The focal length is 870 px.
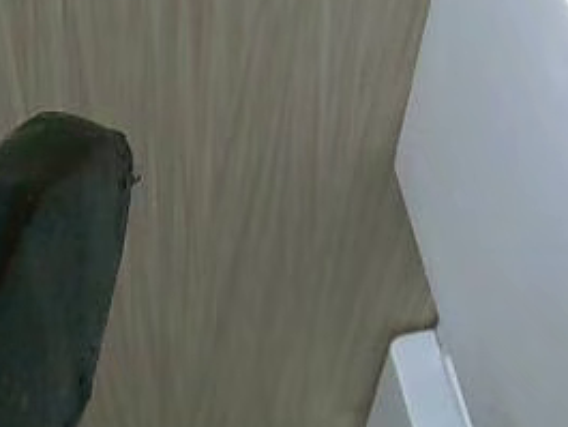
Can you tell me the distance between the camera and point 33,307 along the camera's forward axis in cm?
7.5

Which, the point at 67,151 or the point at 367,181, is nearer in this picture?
the point at 67,151

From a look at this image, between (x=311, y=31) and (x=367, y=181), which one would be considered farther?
(x=367, y=181)

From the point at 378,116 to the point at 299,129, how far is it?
2.8 centimetres

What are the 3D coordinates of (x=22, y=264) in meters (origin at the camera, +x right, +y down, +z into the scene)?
(-0.020, 0.004, 0.071)

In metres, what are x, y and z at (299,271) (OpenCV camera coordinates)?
(0.006, 0.023, 0.370)

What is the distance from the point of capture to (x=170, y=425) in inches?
18.36

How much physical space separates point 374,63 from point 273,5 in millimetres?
43

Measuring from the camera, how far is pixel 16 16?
24.0 cm

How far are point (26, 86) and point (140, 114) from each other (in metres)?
0.036

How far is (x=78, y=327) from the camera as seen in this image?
0.088m

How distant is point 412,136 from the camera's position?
297mm

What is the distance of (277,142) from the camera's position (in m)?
0.302

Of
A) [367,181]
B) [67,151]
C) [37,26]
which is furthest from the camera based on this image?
[367,181]

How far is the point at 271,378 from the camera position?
445mm

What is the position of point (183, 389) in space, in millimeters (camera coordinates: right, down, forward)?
(-47, 82, 436)

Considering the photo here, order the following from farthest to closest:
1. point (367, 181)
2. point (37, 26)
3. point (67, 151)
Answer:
1. point (367, 181)
2. point (37, 26)
3. point (67, 151)

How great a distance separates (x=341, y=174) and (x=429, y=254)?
0.043 meters

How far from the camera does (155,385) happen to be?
427 mm

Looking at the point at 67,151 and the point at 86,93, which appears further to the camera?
the point at 86,93

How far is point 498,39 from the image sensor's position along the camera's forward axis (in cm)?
21.3

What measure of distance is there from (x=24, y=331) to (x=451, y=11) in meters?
0.194

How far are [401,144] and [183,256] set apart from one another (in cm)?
9.8
